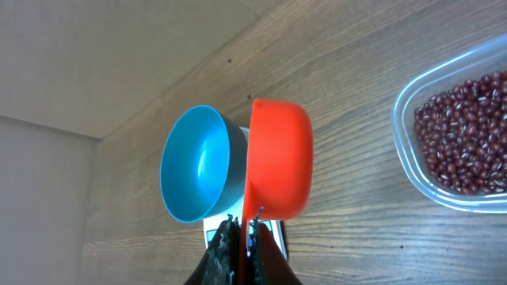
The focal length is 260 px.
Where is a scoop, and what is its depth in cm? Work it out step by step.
Position in the image: (280, 143)
Opposite edges: (245, 191), (308, 196)
Size in the image = √((308 − 245)² + (196 − 191)²) = 63 px
True size ≈ 2.6 cm
Distance = focal length × true size / size in the image = 260 × 2.6 / 63 = 10.7 cm
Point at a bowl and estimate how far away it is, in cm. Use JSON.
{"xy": [483, 60], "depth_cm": 19.7}
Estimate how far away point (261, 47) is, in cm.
46.9
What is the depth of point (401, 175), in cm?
27.5
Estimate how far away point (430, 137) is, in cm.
22.6
